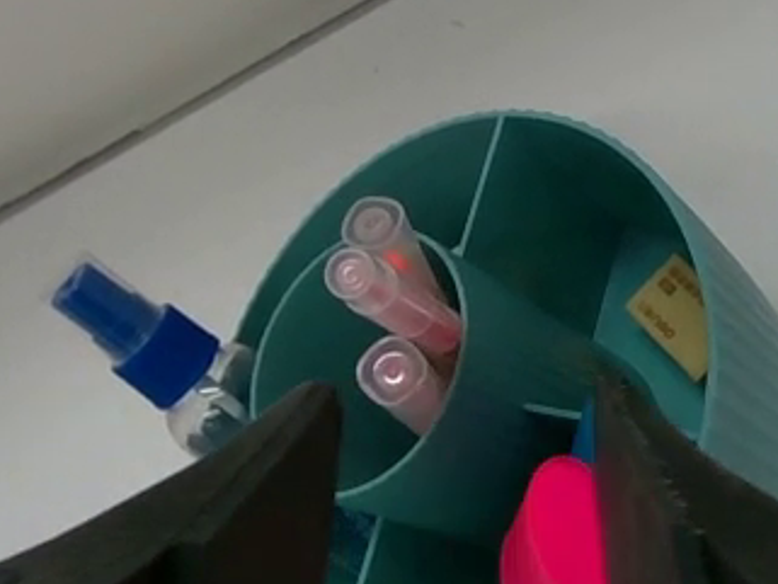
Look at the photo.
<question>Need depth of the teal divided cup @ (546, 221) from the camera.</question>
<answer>0.266 metres</answer>
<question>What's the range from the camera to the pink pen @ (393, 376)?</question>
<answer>0.182 metres</answer>
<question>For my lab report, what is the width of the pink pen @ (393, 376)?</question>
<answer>0.012 metres</answer>
